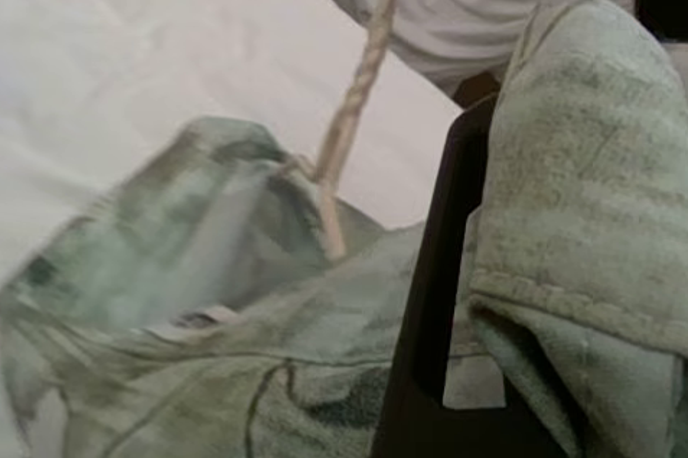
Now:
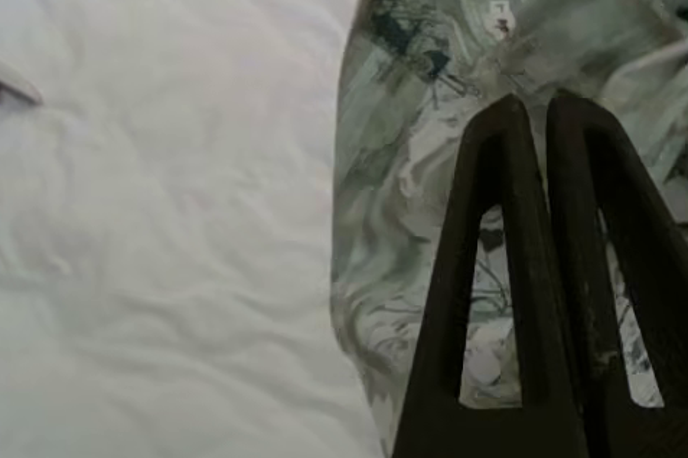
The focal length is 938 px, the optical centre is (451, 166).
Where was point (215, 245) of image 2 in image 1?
out of view
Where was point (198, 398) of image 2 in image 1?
out of view
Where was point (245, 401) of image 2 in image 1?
out of view
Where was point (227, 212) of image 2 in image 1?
out of view
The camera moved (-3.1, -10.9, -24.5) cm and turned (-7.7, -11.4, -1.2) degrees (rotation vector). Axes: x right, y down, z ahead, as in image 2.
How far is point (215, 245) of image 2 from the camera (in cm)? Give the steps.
Match in image 1: out of view, so can't triangulate
Depth ≈ 76.8 cm
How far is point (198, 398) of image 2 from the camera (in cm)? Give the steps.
Match in image 1: out of view, so can't triangulate
Depth ≈ 68.2 cm
